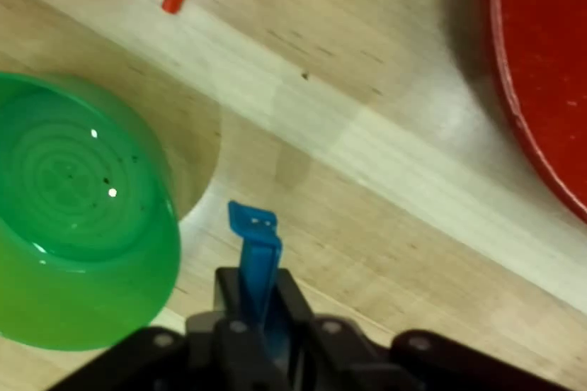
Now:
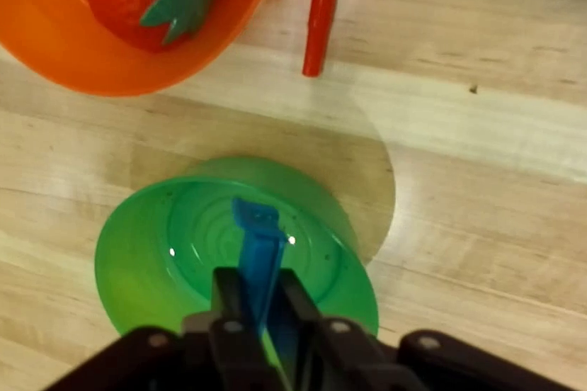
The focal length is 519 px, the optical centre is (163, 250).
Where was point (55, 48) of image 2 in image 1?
out of view
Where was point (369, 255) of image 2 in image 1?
[182, 215]
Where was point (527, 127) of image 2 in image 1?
[337, 124]
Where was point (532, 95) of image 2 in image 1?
[348, 95]
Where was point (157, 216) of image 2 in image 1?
out of view
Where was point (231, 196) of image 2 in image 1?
[59, 121]
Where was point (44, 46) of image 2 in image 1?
out of view
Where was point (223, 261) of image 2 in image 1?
[36, 190]
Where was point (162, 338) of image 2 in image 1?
on the gripper
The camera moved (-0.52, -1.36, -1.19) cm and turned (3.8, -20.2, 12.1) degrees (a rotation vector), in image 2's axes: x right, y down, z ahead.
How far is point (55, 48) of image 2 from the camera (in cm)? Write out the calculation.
In image 1: out of view, so can't triangulate
Depth ≈ 20.5 cm
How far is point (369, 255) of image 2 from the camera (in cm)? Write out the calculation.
In image 1: (182, 215)
Lens distortion: small
Without the rotation = (182, 215) rotated by (-3.8, 20.2, -12.1) degrees = (369, 224)
Shift in y = 224 - 255 = -31 px
Pixels from centre = 224 - 250 = -26 px
Depth = (focal length × move down - pixels from centre × move ahead) / shift = (519 × (-1.36) - (-26) × (-1.19)) / (-31) = (-705.84 - 30.94) / (-31) = -736.78 / (-31) = 23.8 cm
